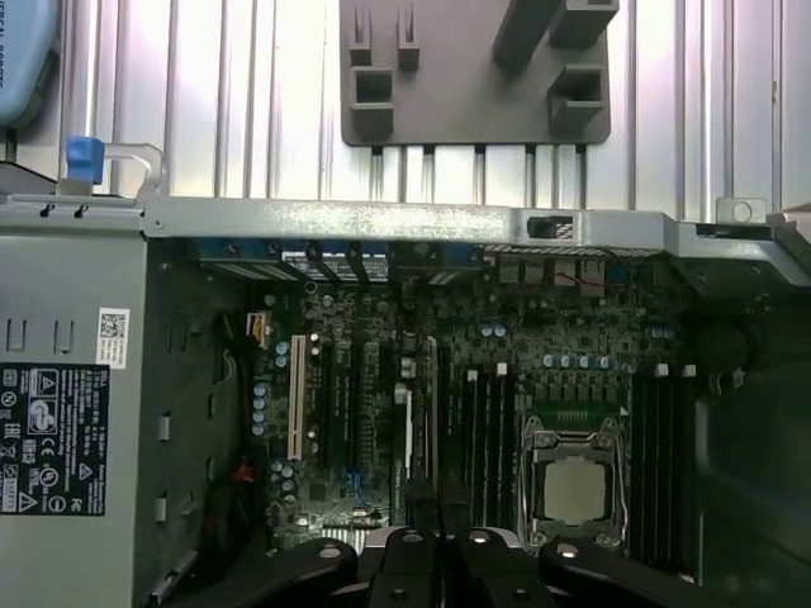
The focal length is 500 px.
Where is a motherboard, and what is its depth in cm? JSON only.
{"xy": [477, 392], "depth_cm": 35.9}
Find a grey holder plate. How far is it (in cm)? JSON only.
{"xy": [423, 81], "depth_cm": 38.2}
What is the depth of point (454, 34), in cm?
38.4
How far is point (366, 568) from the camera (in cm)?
11.0
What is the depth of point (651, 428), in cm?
36.3
